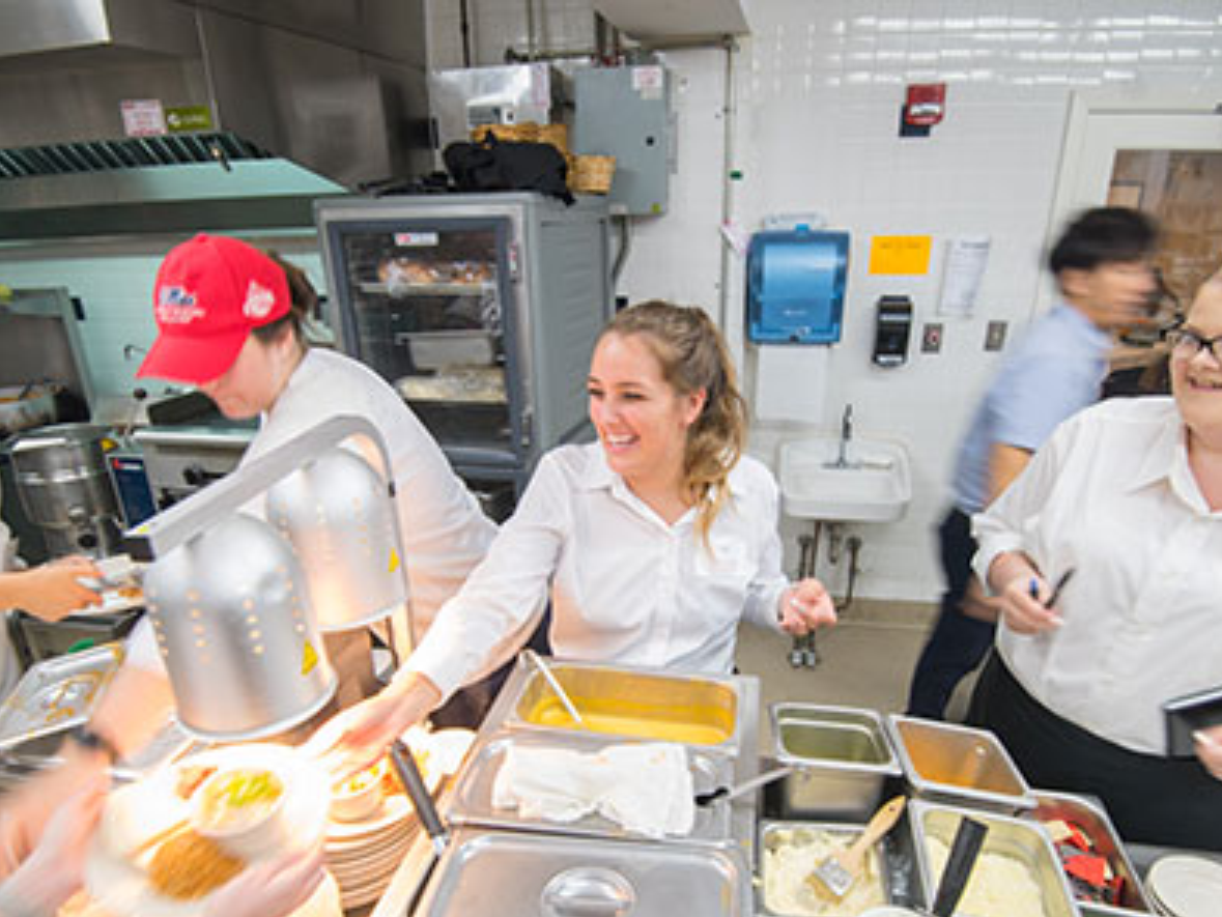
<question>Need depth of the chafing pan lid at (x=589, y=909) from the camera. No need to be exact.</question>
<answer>0.91 meters</answer>
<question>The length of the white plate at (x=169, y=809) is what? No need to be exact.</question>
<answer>0.27 meters</answer>
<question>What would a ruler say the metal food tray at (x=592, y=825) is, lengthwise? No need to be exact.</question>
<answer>0.31 meters</answer>
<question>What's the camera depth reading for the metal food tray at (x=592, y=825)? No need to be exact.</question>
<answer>1.00 meters</answer>
